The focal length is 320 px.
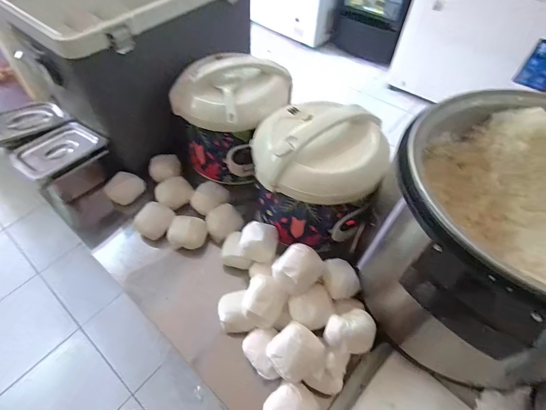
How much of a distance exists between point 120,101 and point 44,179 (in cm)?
23.5

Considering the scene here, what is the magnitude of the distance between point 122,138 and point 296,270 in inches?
20.18

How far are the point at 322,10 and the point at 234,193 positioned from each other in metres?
2.368

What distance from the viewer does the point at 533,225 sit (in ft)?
1.589

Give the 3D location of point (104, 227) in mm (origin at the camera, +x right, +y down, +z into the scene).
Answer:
(-449, 60, 824)

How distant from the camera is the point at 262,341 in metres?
0.523

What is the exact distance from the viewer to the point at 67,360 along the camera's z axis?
1.329 metres

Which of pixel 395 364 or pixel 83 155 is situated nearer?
pixel 395 364

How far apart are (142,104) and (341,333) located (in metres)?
0.622

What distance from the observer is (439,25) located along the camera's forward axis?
2.079m

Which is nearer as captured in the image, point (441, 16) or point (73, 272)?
point (73, 272)

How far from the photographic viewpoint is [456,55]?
210.4 cm

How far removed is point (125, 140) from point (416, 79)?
2.202 m

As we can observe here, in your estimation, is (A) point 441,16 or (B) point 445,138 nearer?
(B) point 445,138

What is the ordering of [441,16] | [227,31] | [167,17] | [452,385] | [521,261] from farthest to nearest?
[441,16]
[227,31]
[167,17]
[452,385]
[521,261]

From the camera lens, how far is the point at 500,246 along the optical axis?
0.505 m

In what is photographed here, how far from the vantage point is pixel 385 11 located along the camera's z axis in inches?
92.64

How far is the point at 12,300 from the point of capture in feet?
4.837

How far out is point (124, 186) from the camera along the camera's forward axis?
2.581 ft

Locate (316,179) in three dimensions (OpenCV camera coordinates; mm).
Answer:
(68, -40, 519)

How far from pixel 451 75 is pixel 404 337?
2162 millimetres

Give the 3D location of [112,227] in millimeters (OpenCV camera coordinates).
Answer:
(-430, 60, 826)

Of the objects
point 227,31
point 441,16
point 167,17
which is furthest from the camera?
point 441,16
